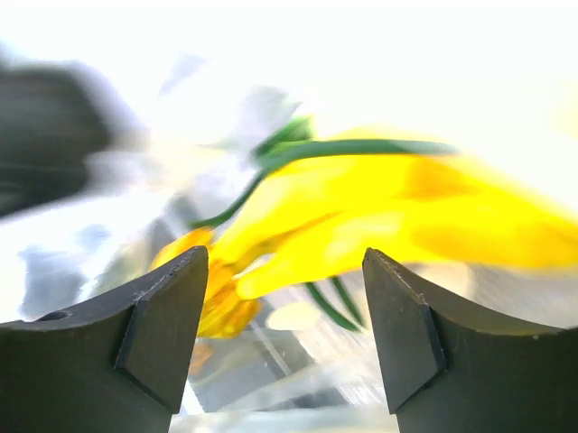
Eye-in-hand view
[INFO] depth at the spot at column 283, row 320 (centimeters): 31.1
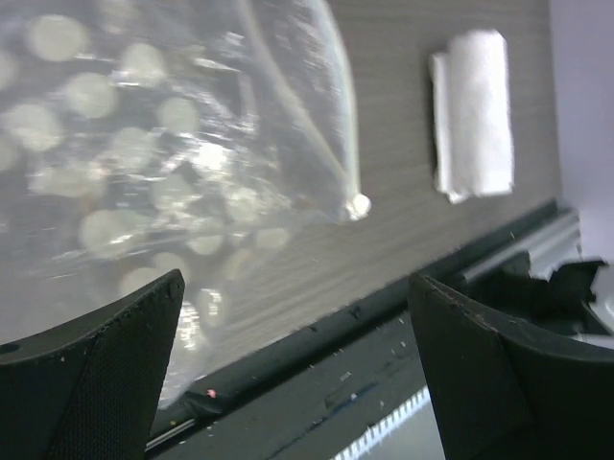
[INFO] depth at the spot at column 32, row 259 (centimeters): 23.6
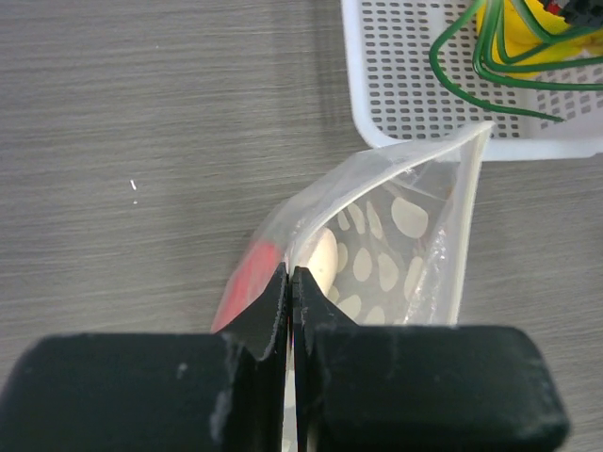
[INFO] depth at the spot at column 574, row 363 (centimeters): 39.0
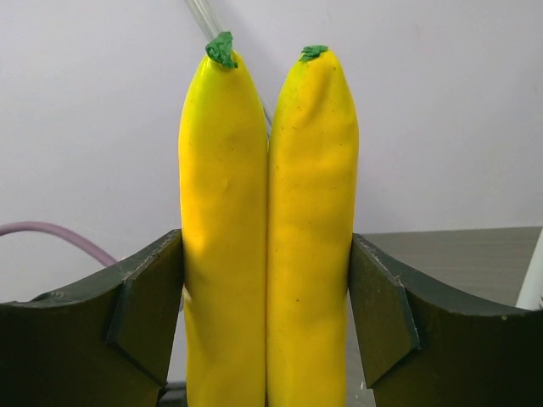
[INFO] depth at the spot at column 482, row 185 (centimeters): 57.4
